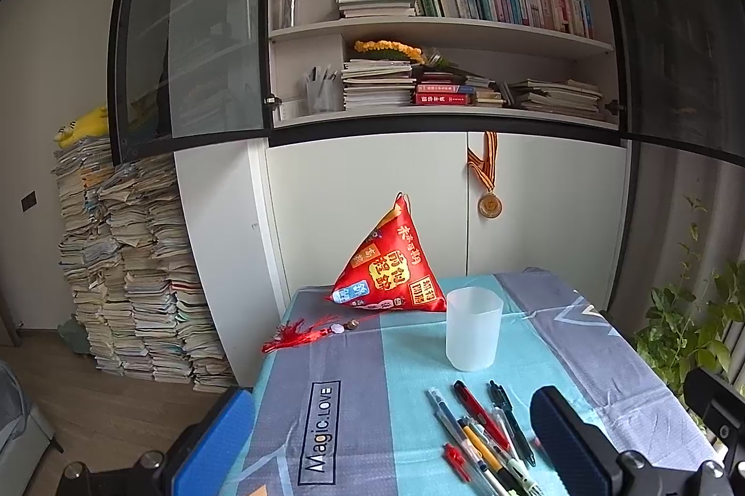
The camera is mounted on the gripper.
Question: If you listed the objects in the order a Hebrew reader scans a line, which comes last, the frosted white cup near (x=465, y=325) or the red tassel near (x=288, y=335)?
Answer: the red tassel

Question: If the red tassel near (x=288, y=335) slid steadily leftward across the picture while the frosted white cup near (x=465, y=325) stayed put, would their side-to-side gap shrink at first?
Answer: no

